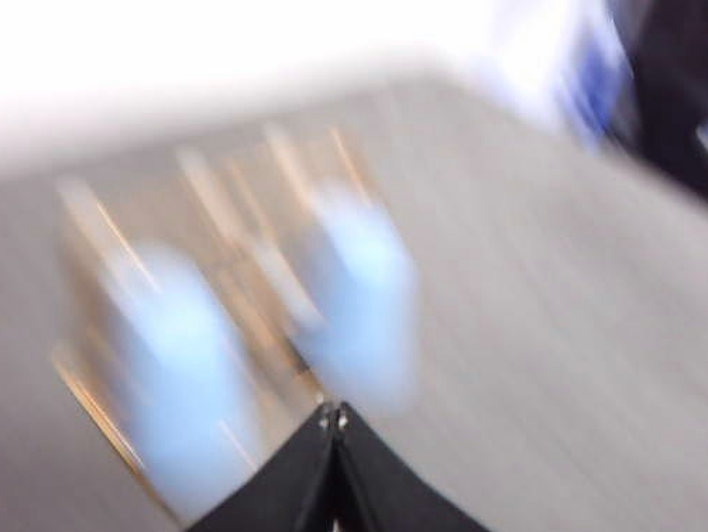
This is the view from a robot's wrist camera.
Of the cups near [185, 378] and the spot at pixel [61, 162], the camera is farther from the spot at pixel [61, 162].
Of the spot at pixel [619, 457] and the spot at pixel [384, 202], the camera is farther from the spot at pixel [384, 202].
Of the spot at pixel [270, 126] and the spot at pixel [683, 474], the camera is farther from the spot at pixel [270, 126].
